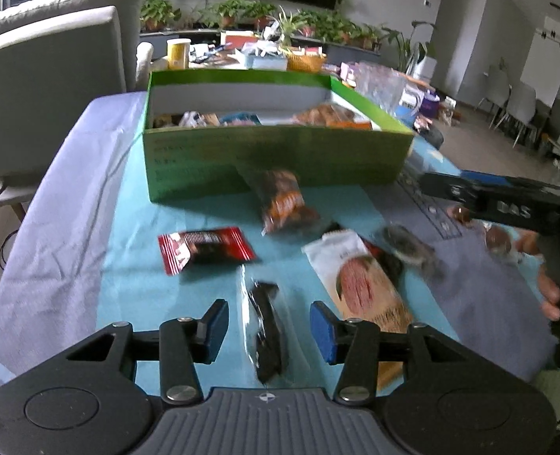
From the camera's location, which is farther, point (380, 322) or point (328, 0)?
point (328, 0)

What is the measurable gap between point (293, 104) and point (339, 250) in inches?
12.64

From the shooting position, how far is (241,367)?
15.8 centimetres

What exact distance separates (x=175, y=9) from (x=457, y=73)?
3776 millimetres

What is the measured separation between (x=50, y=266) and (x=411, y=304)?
285 mm

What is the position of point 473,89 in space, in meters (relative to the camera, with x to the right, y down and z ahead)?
(3.016, -2.146, 3.477)

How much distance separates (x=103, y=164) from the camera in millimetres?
281

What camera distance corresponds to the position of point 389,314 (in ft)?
0.596

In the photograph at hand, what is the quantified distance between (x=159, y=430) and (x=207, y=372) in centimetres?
11.8

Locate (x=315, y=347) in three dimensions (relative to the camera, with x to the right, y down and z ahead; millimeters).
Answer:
(23, 74, 172)

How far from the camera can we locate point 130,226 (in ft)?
0.729

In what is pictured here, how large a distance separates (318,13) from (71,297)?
3.080m

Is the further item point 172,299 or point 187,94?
point 187,94

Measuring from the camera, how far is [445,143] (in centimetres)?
217.1

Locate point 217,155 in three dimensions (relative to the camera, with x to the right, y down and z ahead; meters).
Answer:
(-0.052, -0.061, 0.241)

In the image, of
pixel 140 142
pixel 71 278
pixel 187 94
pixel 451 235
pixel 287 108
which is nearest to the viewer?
pixel 71 278

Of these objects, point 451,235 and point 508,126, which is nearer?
point 451,235

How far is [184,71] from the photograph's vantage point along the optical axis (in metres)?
0.356

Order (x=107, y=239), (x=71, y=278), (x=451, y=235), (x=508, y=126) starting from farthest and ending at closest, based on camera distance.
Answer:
1. (x=508, y=126)
2. (x=451, y=235)
3. (x=107, y=239)
4. (x=71, y=278)

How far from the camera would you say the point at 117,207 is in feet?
0.774

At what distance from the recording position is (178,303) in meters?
0.181

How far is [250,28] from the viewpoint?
2195 mm

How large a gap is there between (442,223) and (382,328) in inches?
7.33
